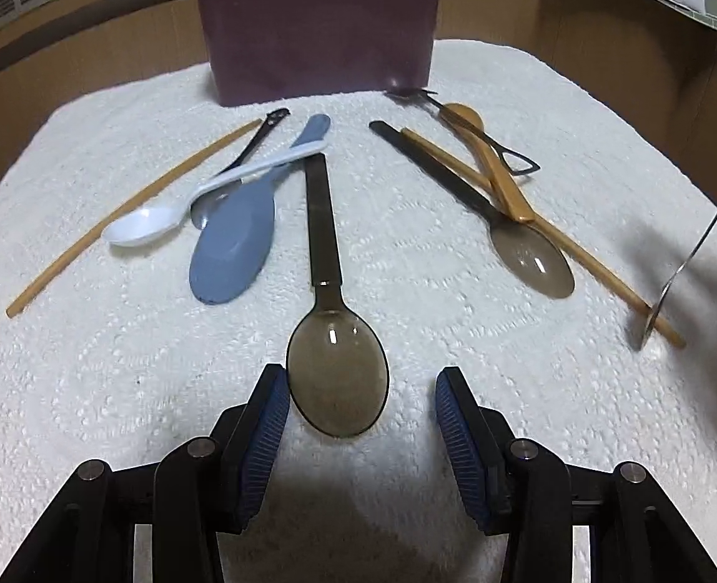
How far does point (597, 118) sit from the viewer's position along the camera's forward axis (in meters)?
0.275

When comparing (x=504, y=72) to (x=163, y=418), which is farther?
(x=504, y=72)

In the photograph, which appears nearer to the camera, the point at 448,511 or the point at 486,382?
the point at 448,511

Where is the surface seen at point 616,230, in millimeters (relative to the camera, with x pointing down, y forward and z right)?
(-33, 182, 147)

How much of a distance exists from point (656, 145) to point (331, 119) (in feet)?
2.614

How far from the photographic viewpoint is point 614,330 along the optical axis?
14.1 cm

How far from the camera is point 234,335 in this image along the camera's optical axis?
5.57 inches

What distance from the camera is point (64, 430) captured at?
4.32 inches

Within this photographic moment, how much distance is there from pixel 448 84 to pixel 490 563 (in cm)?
34.1

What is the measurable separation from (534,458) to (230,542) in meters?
0.088

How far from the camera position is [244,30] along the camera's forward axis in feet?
0.736

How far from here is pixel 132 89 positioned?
32.3cm

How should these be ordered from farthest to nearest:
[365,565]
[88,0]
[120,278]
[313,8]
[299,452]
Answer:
1. [88,0]
2. [313,8]
3. [120,278]
4. [299,452]
5. [365,565]

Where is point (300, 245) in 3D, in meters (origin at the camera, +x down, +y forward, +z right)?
(-0.021, 0.172, -0.026)

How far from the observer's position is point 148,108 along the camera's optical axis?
0.928ft

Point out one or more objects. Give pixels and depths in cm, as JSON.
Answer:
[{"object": "wooden spoon", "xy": [484, 152], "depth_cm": 21.2}, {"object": "smoky translucent spoon", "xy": [338, 383], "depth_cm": 12.3}, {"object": "single chopstick", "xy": [90, 238], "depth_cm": 17.3}, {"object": "thin metal utensil", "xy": [677, 272], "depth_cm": 16.0}, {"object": "blue rice paddle", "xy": [235, 245], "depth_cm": 15.3}, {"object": "white textured cloth", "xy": [110, 414], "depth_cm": 11.7}]

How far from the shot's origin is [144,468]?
74 millimetres

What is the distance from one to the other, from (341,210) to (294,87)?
15.3 centimetres
